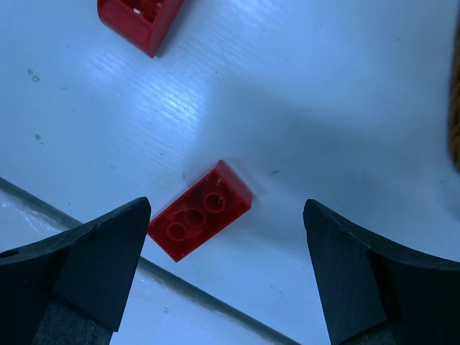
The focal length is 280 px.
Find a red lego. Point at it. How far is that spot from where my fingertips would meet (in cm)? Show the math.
Where the fingertips would meet: pixel (225, 206), depth: about 14.9 cm
Red lego: pixel (219, 198), depth: about 17.2 cm
Ahead = object depth - fingertip depth = 17.2 - 14.9 = 2.3 cm
Right of the fingertips: about -0.4 cm
Down from the fingertips: about -0.2 cm
Distance = sqrt(ahead^2 + right^2 + down^2) = sqrt(2.3^2 + (-0.4)^2 + (-0.2)^2) = 2.3 cm
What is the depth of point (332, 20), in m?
0.146
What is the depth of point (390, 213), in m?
0.177
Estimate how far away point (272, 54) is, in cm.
15.5
